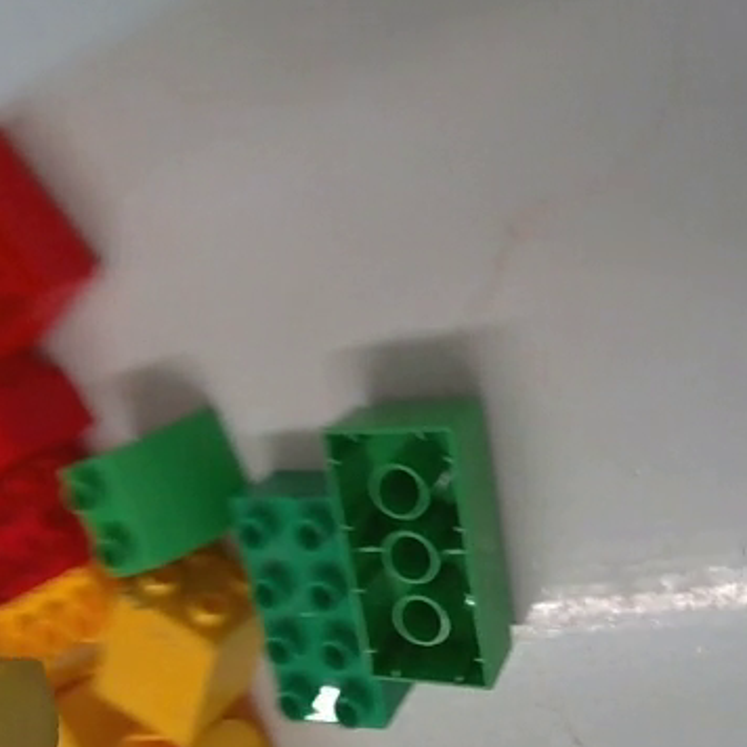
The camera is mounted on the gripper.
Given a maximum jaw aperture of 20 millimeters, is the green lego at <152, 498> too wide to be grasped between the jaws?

yes

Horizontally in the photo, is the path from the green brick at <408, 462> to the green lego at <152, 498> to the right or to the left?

left

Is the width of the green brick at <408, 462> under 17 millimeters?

no

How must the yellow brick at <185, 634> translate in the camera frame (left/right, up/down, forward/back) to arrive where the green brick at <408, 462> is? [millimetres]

56 millimeters to the right, 45 millimeters up, 25 millimeters back

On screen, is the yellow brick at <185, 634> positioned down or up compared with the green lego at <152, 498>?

down

